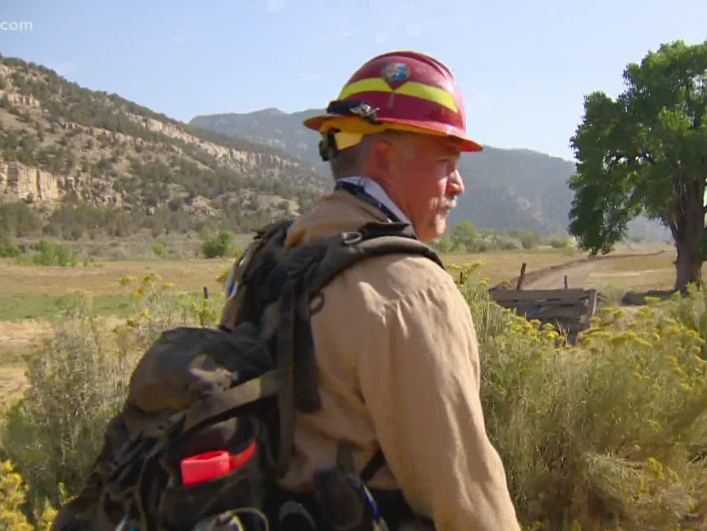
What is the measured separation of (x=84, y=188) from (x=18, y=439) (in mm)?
73869

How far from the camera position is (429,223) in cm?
171

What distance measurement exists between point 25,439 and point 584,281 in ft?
99.5

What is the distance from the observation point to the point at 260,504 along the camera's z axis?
129 cm

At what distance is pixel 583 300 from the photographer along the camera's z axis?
1035 centimetres

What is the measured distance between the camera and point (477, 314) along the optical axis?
496 cm

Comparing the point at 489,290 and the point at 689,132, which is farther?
the point at 689,132

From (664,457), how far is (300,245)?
3842mm

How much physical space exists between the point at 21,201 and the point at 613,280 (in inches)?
2159

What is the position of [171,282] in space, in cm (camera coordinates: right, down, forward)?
(-150, 14, 550)

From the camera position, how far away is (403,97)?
5.17ft

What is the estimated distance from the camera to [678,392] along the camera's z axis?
14.5 ft

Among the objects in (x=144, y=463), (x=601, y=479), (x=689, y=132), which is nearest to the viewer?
(x=144, y=463)

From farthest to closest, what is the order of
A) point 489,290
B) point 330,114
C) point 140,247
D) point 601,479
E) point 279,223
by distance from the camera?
point 140,247, point 489,290, point 601,479, point 279,223, point 330,114

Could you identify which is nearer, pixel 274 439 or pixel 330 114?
pixel 274 439

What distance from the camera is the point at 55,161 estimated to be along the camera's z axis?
2852 inches

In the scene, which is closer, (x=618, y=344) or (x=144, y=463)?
(x=144, y=463)

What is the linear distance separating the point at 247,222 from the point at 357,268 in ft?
255

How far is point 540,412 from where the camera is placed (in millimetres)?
4143

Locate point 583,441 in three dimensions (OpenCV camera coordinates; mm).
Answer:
(1487, 1138, 4124)

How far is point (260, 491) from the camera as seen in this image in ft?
4.22

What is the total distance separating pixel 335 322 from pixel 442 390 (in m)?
0.26

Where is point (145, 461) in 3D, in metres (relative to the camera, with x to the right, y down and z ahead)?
(-0.40, 0.38, 1.29)
